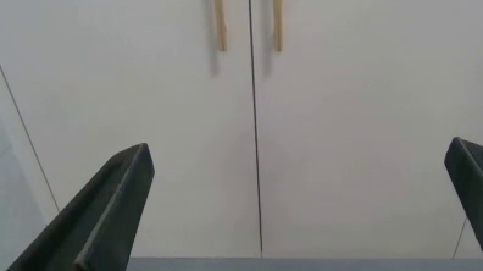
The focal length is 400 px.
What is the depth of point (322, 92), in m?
0.643
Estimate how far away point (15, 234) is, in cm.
71.0
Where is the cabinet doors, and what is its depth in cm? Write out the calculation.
Pixel: (249, 94)
Opposite edges: (18, 106), (252, 96)
Apparent size = sqrt((252 - 18)^2 + (106 - 96)^2) = 234 px
Actual size: about 39.1 cm
Distance from the camera = focal length * actual size / apparent size = 400 * 39.1 / 234 = 66.8 cm
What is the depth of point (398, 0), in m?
0.560
